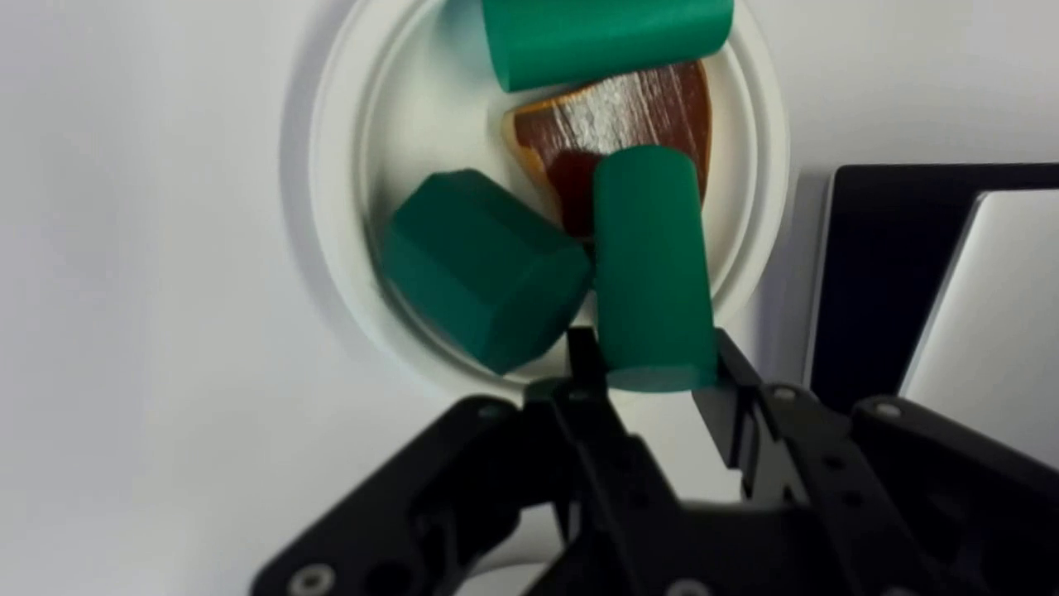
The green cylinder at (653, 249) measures 3 cm across.
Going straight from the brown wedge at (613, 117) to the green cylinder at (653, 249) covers 5 cm.
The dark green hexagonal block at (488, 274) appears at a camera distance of 14 cm.
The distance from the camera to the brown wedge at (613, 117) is 17 cm.
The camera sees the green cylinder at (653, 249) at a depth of 15 cm.
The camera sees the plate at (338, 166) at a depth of 16 cm.
